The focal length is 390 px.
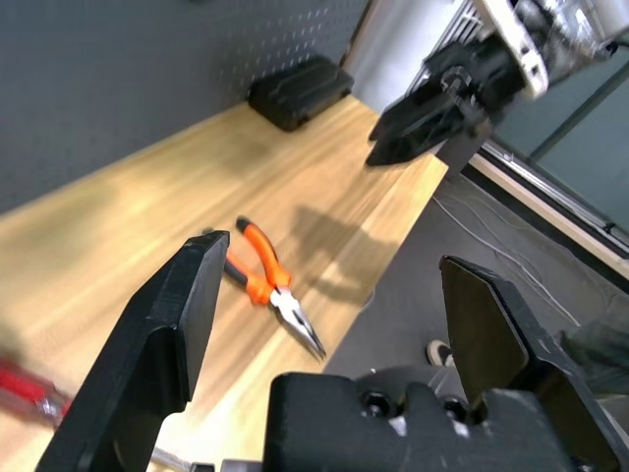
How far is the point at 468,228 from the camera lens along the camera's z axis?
1.640m

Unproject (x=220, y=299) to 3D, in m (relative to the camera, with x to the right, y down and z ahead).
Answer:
(-0.083, 0.056, 0.356)

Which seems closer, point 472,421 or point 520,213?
point 472,421

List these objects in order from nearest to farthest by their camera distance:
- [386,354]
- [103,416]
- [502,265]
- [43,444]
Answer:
[103,416], [43,444], [386,354], [502,265]

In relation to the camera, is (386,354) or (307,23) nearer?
(307,23)

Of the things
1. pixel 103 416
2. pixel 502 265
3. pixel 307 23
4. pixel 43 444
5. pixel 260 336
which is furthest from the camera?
pixel 502 265

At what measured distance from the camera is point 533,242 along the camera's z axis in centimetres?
174.2

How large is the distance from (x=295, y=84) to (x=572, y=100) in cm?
167.2

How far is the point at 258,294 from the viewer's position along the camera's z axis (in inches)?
14.32

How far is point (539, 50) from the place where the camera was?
28.1 centimetres

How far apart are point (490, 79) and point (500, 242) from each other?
1.551 meters

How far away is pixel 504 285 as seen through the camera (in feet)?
0.330

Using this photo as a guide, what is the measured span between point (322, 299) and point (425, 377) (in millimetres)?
175

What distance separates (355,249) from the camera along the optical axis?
0.454 meters

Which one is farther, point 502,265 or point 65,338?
point 502,265

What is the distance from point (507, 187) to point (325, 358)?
171.8cm

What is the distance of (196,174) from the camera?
0.447 metres

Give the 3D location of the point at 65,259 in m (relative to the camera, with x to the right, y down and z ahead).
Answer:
(-0.213, 0.018, 0.335)

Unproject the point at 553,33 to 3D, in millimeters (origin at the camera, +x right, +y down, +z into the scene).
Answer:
(179, -150, 279)

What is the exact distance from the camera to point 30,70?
26.4 cm

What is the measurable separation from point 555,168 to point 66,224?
2144 millimetres

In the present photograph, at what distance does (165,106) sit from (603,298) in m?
1.955

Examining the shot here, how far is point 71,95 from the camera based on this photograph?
302 millimetres
